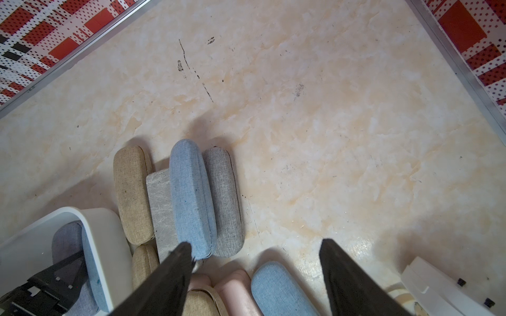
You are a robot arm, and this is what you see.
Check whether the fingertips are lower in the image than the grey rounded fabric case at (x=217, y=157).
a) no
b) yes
b
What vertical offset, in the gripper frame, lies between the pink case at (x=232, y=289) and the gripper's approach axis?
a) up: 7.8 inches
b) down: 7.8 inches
b
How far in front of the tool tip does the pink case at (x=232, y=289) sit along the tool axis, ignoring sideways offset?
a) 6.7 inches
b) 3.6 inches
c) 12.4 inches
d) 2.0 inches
b
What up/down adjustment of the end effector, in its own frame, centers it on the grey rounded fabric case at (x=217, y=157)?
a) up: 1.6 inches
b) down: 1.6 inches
b
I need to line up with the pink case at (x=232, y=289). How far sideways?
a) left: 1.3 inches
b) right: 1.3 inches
a
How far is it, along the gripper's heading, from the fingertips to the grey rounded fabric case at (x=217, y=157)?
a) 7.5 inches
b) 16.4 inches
a
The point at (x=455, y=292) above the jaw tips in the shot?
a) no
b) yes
a
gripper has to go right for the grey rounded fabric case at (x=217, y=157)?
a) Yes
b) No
b
